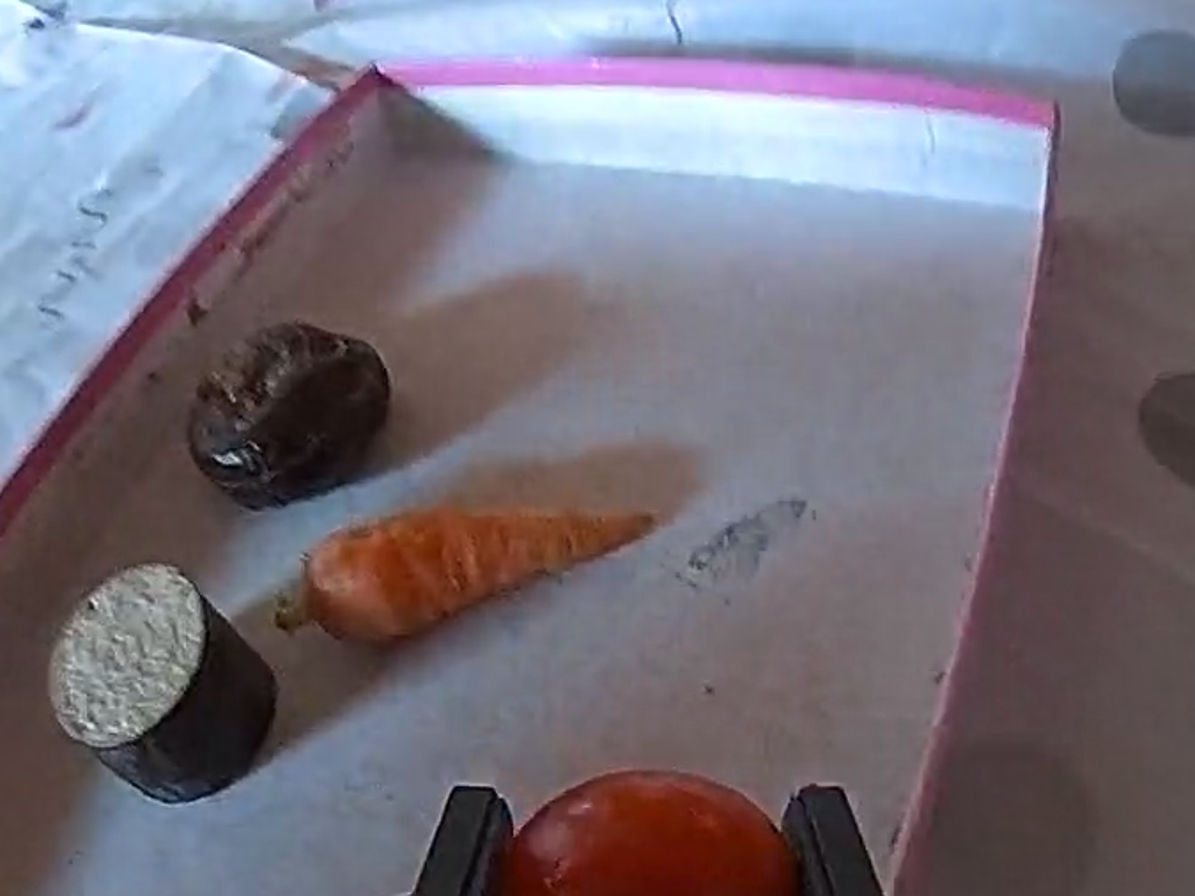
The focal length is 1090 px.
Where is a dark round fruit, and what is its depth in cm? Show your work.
Location: (289, 415)
Endpoints: (218, 484), (362, 340)
Size in the image = sqrt((362 - 218)^2 + (484 - 340)^2) = 204 px
True size ≈ 4.1 cm
Distance = focal length * true size / size in the image = 1090 * 4.1 / 204 = 21.9 cm
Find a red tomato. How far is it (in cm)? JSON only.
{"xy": [643, 886], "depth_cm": 10.0}
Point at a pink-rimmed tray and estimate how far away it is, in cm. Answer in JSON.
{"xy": [740, 303], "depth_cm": 22.9}
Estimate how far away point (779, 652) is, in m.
0.18
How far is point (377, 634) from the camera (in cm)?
18.2
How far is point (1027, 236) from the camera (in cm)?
22.5
